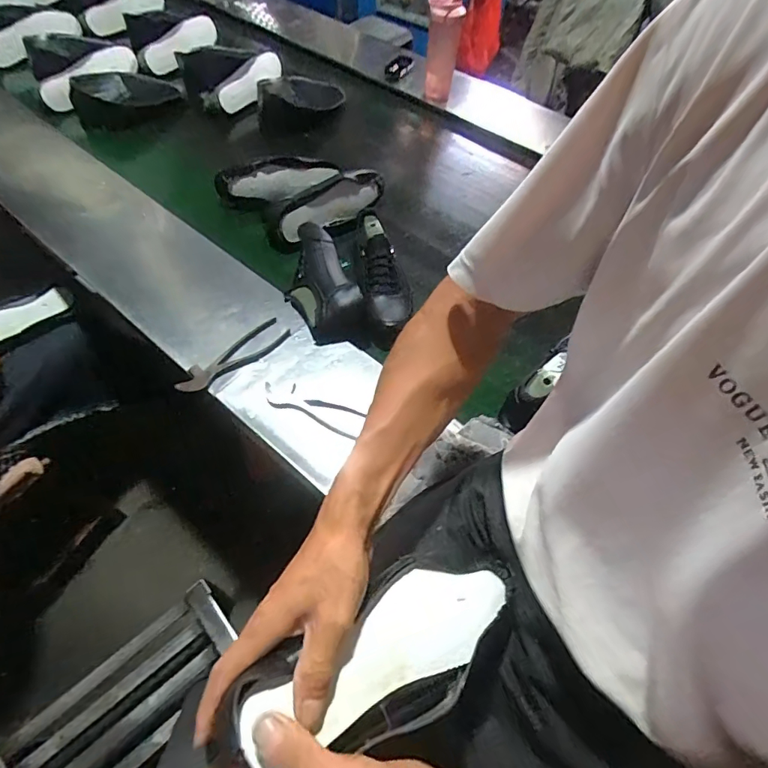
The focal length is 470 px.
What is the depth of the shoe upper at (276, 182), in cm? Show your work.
Opposite edges: (220, 198), (335, 165)
Real size across the view ≈ 25.3 cm
Size in the image = √((335 − 220)² + (198 − 165)²) = 120 px
Depth = focal length × real size ÷ size in the image = 470 × 25.3 ÷ 120 = 99.1 cm
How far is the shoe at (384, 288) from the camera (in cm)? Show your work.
Opposite edges: (366, 211), (395, 340)
Real size across the view ≈ 24.7 cm
Size in the image = √((395 − 366)² + (340 − 211)²) = 132 px
Depth = focal length × real size ÷ size in the image = 470 × 24.7 ÷ 132 = 87.9 cm
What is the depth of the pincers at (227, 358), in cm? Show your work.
Opposite edges: (183, 393), (288, 329)
Real size across the view ≈ 20.1 cm
Size in the image = √((288 − 183)² + (393 − 329)²) = 123 px
Depth = focal length × real size ÷ size in the image = 470 × 20.1 ÷ 123 = 76.8 cm
